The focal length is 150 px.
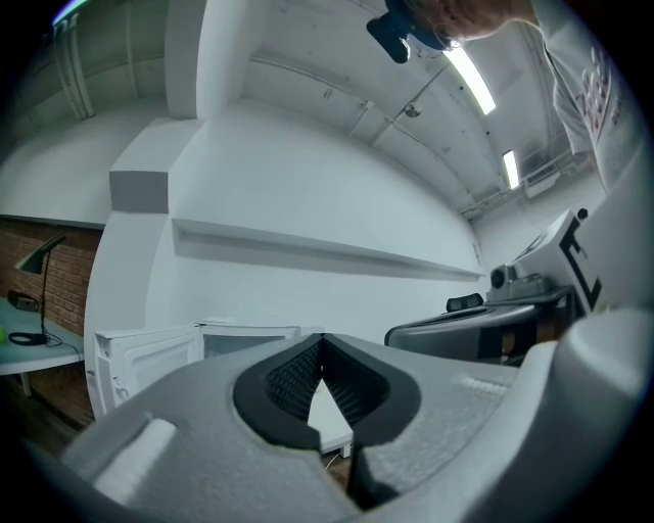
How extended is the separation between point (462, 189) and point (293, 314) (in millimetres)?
3888

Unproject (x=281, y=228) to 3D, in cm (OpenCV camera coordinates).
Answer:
(-24.4, -17.7, 83.5)

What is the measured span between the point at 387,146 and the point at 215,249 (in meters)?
2.444

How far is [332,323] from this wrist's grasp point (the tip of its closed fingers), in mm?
922

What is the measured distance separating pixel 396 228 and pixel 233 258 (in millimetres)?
1355

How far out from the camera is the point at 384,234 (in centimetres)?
123.6

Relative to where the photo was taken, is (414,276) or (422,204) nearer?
(414,276)

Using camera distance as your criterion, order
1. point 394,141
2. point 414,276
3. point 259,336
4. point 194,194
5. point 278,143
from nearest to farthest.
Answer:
point 259,336, point 194,194, point 278,143, point 414,276, point 394,141

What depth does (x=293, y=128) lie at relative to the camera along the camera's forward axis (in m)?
1.220

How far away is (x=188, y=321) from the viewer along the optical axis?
610 millimetres

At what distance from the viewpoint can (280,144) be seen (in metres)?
1.062

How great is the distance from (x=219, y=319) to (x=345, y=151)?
1.798 m

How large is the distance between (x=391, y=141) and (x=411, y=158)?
48.9cm

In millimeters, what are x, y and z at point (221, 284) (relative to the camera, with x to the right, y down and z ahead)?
(-570, 136, 748)

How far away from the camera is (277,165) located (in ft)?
3.196

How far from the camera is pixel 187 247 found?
713 mm

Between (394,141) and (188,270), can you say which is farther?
(394,141)

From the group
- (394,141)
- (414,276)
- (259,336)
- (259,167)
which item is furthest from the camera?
(394,141)

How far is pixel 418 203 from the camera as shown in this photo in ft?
5.995

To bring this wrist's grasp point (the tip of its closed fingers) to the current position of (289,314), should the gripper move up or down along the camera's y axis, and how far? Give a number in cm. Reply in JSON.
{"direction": "down", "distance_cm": 26.6}

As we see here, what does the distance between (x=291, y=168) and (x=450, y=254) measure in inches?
89.03

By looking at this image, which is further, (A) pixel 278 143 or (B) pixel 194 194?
(A) pixel 278 143

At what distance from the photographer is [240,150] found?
34.55 inches

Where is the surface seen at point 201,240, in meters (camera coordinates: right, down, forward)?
(-0.723, -0.113, 0.761)

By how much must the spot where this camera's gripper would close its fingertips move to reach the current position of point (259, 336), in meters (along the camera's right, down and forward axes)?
(-0.233, 0.209, 0.361)

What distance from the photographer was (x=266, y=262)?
0.900 m

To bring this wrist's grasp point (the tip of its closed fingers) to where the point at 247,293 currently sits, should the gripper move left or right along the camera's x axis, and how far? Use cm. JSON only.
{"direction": "left", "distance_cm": 43.9}
